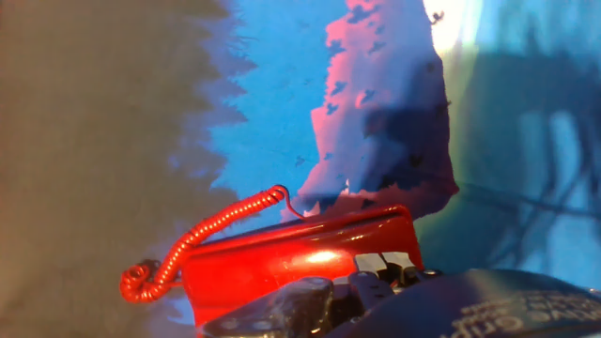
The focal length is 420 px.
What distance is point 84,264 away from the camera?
391mm

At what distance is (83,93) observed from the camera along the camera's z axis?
0.376 metres

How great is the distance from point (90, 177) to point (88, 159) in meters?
0.017

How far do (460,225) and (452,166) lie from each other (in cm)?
5.7

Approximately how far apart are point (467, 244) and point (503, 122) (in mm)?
119

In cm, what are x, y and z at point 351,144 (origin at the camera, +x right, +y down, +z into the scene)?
(4.1, -2.6, 39.2)

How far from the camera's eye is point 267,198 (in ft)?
1.255

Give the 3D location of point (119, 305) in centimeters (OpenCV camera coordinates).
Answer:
(-17.4, 12.4, 39.6)

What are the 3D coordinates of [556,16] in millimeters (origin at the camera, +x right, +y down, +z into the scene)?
(228, -142, 388)

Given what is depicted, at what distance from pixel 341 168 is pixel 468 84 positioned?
0.139 meters

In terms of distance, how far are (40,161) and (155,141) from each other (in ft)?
0.335

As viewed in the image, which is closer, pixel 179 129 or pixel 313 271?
pixel 313 271

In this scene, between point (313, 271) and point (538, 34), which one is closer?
point (313, 271)

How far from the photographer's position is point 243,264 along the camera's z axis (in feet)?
1.153

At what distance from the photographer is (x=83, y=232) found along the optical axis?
38.8 centimetres

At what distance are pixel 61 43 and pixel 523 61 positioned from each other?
412 mm

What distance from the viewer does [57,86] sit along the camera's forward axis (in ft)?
1.227

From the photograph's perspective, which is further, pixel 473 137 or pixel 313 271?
pixel 473 137

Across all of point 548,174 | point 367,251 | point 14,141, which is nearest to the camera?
point 367,251

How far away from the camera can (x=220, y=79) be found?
381 millimetres

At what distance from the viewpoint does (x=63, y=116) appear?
377 mm

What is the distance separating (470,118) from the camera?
0.394 meters

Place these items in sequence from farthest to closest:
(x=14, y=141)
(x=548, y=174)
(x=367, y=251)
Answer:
(x=548, y=174) > (x=14, y=141) > (x=367, y=251)
